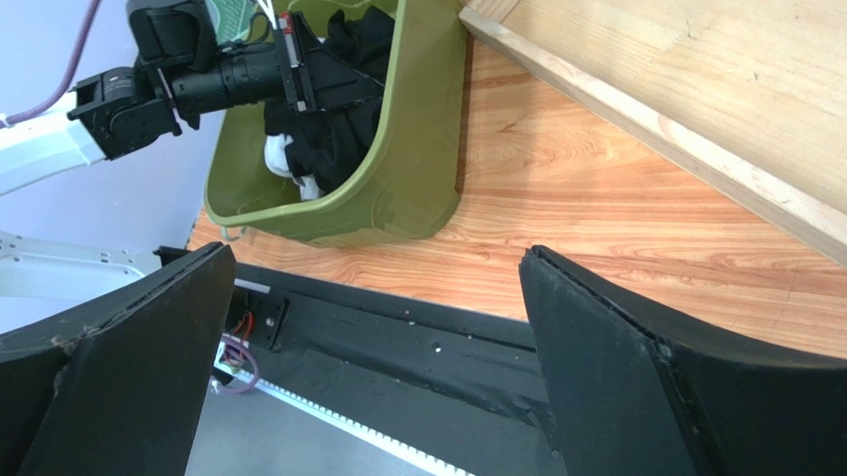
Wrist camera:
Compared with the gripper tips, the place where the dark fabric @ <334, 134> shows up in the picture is higher.
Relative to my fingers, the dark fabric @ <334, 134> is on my left.
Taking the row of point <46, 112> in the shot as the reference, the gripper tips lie below it.
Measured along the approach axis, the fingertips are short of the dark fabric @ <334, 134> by 30.9 centimeters.
